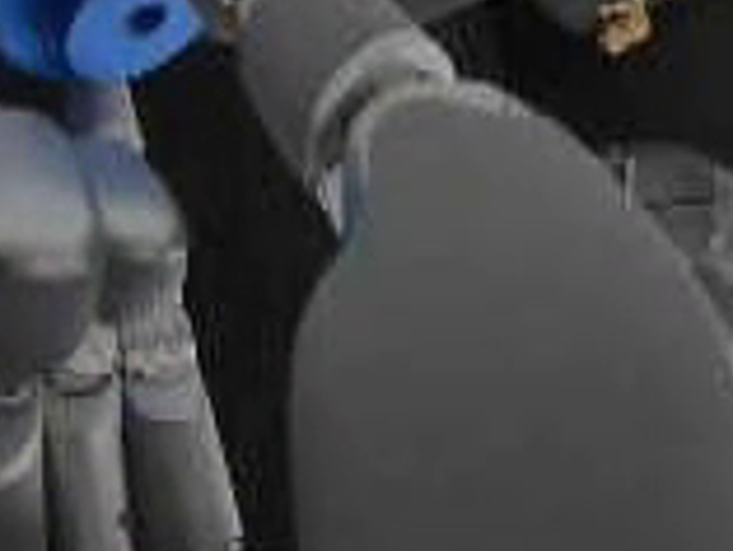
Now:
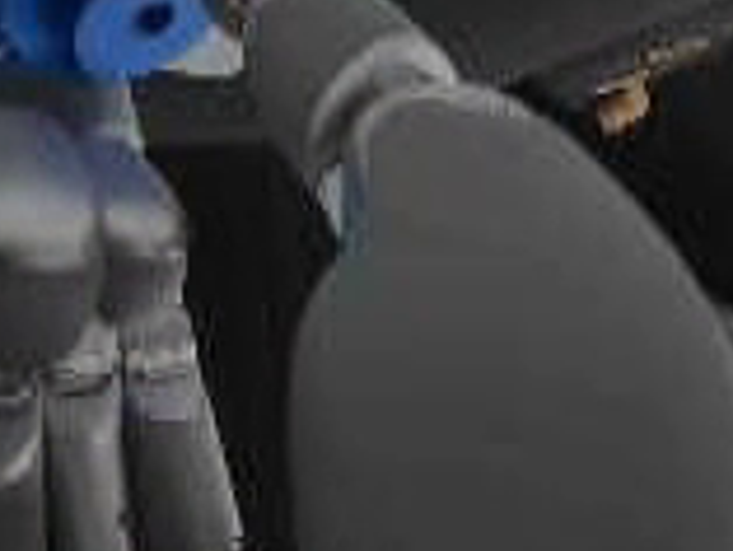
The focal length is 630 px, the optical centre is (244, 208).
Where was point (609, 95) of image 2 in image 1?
[611, 17]
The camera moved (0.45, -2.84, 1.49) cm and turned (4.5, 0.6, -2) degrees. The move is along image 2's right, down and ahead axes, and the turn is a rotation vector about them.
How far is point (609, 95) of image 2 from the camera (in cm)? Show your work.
Same point in image 1: (611, 17)
Lens distortion: too large to triangulate
Depth by eye ≈ 171.5 cm
